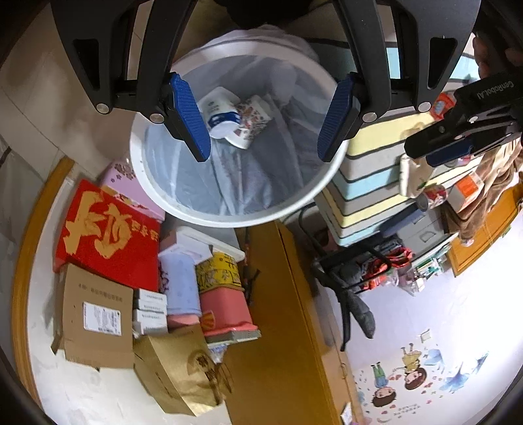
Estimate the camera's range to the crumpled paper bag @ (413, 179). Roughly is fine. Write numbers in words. Two hundred eighty-eight millimetres
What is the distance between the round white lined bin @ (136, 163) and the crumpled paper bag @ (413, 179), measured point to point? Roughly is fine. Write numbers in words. Four hundred eight millimetres
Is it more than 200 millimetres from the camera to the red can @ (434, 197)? Yes
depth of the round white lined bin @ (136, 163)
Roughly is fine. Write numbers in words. One hundred sixty-five millimetres
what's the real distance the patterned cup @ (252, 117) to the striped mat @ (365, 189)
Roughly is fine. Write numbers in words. Two hundred twenty-one millimetres
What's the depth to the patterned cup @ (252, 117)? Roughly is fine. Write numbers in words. Two hundred eighty-two millimetres
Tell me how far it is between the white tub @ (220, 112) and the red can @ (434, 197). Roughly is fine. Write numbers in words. Four hundred seventy-eight millimetres
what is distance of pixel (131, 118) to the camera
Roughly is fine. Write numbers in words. Five hundred forty-six millimetres
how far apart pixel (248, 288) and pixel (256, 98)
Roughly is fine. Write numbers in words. Eight hundred seventy-three millimetres
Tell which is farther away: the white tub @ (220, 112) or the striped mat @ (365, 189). The striped mat
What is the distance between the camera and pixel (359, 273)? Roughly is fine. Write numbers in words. Eight hundred eighty millimetres
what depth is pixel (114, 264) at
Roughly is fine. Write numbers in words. Four hundred seventy-nine millimetres
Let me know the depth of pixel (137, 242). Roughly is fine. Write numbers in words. Six hundred five millimetres
